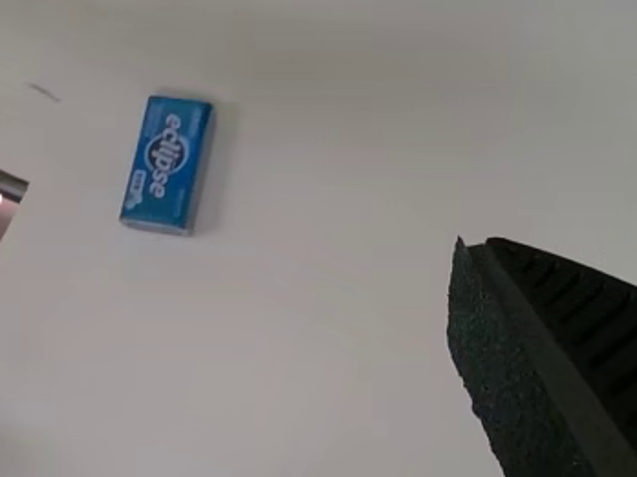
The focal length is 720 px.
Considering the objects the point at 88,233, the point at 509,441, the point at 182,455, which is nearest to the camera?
the point at 509,441

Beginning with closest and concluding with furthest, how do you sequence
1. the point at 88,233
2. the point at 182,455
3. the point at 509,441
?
the point at 509,441 → the point at 182,455 → the point at 88,233

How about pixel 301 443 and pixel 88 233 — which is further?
pixel 88 233

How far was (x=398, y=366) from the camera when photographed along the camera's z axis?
396 millimetres

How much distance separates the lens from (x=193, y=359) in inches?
15.59

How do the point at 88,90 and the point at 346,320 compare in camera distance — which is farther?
the point at 88,90

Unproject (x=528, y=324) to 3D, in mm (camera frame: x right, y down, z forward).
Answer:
(26, 11, 93)

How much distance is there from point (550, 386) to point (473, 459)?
32.3cm

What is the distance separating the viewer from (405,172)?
0.42 metres

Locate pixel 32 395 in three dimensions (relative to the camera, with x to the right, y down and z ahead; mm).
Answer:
(-160, 88, 391)

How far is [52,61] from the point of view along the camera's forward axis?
439mm

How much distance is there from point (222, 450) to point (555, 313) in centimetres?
31.8

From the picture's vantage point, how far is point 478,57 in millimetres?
437

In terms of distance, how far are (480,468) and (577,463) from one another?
32.9 centimetres

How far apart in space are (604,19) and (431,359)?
0.23 meters

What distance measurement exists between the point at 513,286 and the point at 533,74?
36.3cm

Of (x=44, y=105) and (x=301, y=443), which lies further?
(x=44, y=105)

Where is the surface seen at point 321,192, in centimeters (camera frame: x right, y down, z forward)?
(0.1, -2.7, 41.8)

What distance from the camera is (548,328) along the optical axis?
0.09 meters

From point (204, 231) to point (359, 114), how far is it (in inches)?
4.54

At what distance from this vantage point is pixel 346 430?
15.27 inches

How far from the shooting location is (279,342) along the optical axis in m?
0.40

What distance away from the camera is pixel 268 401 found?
0.39m
